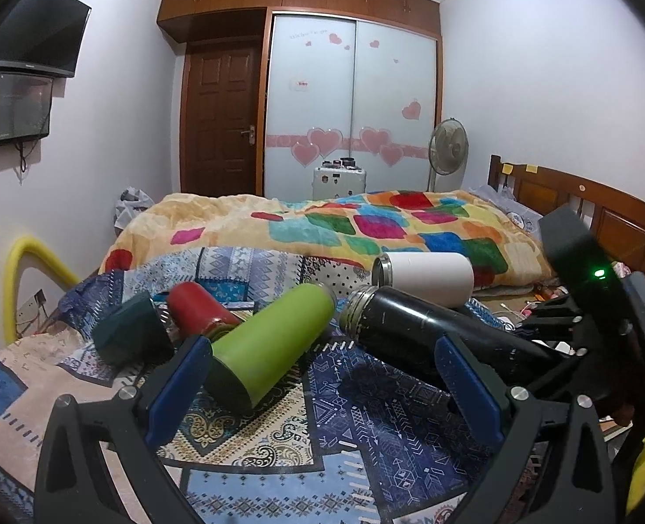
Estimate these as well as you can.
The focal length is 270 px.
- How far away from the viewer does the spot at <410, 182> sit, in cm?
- 222.7cm
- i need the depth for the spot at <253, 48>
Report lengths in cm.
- 203.0cm
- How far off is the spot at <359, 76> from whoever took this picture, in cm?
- 181.9cm
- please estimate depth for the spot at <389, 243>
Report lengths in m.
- 0.752m
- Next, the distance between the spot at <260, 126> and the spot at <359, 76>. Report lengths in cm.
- 91.7cm
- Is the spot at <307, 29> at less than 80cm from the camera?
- no
